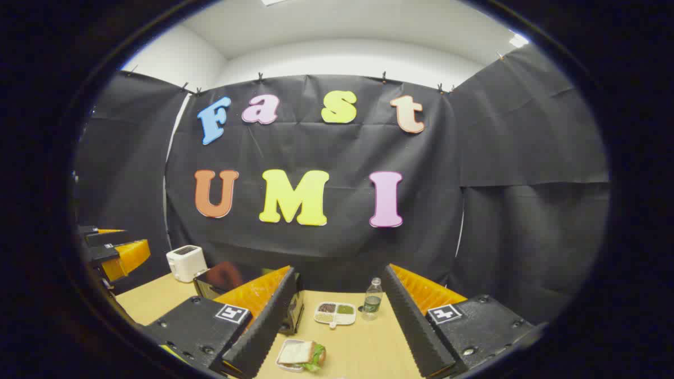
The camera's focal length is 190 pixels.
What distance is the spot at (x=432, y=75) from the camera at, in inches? 35.2 in or so.
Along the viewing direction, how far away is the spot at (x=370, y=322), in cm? I'd estimate 49.3 cm.
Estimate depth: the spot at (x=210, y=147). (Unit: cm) Maybe 84.8 cm.
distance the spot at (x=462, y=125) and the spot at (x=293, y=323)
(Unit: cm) Just about 127.7 cm.
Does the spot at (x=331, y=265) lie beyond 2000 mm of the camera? no
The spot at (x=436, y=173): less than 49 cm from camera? no
